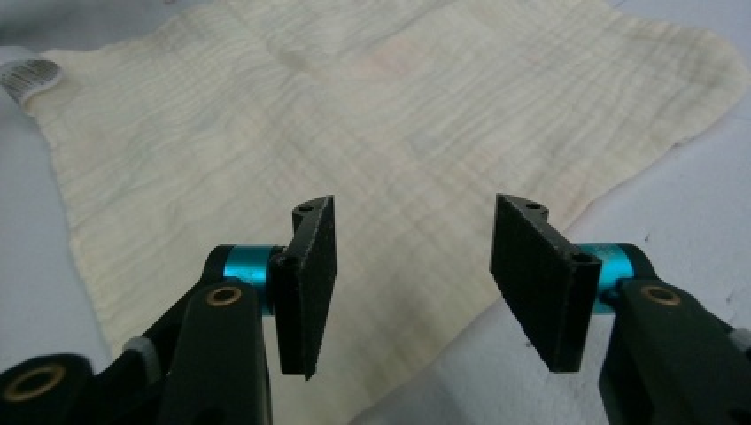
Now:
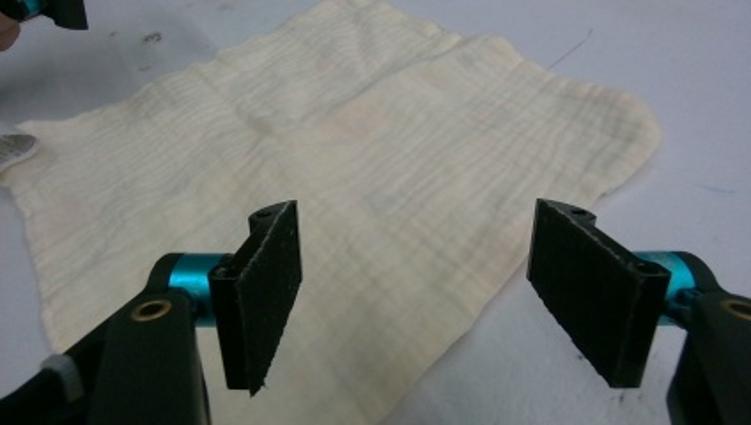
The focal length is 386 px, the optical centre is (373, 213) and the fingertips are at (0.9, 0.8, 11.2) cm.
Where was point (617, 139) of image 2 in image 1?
[697, 84]
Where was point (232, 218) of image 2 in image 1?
[263, 155]
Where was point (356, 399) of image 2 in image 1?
[396, 345]
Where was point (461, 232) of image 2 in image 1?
[512, 178]
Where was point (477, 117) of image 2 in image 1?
[531, 58]
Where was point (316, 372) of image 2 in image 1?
[352, 315]
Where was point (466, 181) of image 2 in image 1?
[519, 125]
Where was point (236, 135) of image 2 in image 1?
[267, 70]
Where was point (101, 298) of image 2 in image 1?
[128, 229]
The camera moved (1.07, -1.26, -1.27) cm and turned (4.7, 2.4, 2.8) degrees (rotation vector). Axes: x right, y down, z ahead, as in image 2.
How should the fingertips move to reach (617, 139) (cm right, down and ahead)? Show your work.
Match in image 1: (697, 84)
Lens distortion: small
Corrected for the turn = (697, 84) rotated by (-4.7, -2.4, -2.8) degrees = (658, 108)
Disparity in x = 658 - 617 = 41 px
Pixels from centre = 658 - 373 = 285 px
Depth = (focal length × move right - pixels from centre × move ahead) / disparity = (386 × 1.07 - 285 × (-1.27)) / 41 = (413.02 - (-361.95)) / 41 = 774.97 / 41 = 18.9 cm
Right of the camera ≈ 12.1 cm
Down from the camera ≈ -3.6 cm
From the fingertips = (right, down, depth) - fingertips = (12.1, -3.6, 18.9) - (0.9, 0.8, 11.2) = (11.2, -4.4, 7.7) cm
Between the fingers? no
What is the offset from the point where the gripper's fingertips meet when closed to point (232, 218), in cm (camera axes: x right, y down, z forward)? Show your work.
Match in image 1: (263, 155)
Lens distortion: small
Corrected for the turn = (263, 155) rotated by (-4.7, -2.4, -2.8) degrees = (244, 192)
Disparity in y = 192 - 218 = -26 px
Pixels from centre = 192 - 213 = -21 px
Depth = (focal length × move down - pixels from centre × move ahead) / disparity = (386 × (-1.26) - (-21) × (-1.27)) / (-26) = (-486.36 - 26.67) / (-26) = -513.03 / (-26) = 19.7 cm
Right of the camera = (x - centre x) × depth / focal length = (232 - 373) × 19.7 / 386 = -7.2 cm
Down from the camera = (y - centre y) × depth / focal length = (218 - 213) × 19.7 / 386 = 0.3 cm
From the fingertips = (right, down, depth) - fingertips = (-7.2, 0.3, 19.7) - (0.9, 0.8, 11.2) = (-8.1, -0.5, 8.5) cm
Between the fingers? no
